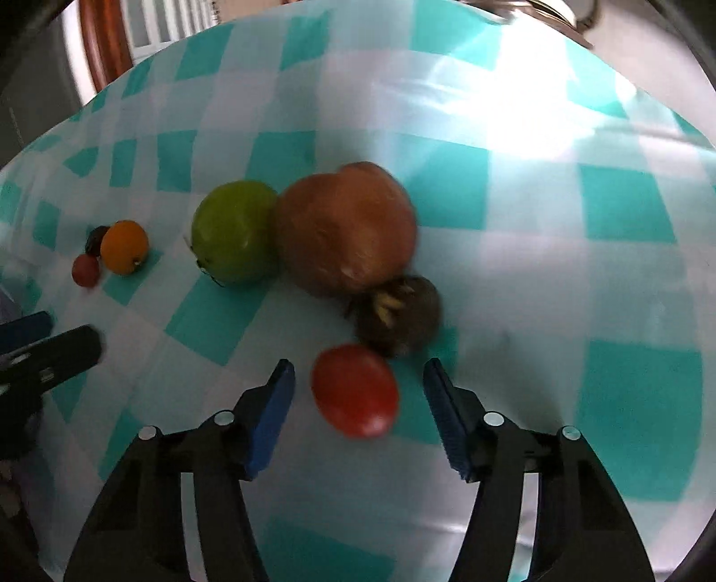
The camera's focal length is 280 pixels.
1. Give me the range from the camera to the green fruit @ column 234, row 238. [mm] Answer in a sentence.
Seen from the camera, the green fruit @ column 234, row 238 lies at a depth of 146 millimetres.
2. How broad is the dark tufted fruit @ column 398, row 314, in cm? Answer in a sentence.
Measured across, the dark tufted fruit @ column 398, row 314 comes to 5 centimetres.
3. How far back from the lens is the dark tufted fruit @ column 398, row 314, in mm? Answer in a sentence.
In camera coordinates, the dark tufted fruit @ column 398, row 314 has a depth of 128 millimetres.
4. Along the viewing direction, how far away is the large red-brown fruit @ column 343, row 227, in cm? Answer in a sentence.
Looking through the camera, the large red-brown fruit @ column 343, row 227 is about 12 centimetres away.
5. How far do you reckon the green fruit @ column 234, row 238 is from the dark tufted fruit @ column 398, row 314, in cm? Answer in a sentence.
The distance separating the green fruit @ column 234, row 238 and the dark tufted fruit @ column 398, row 314 is roughly 10 centimetres.
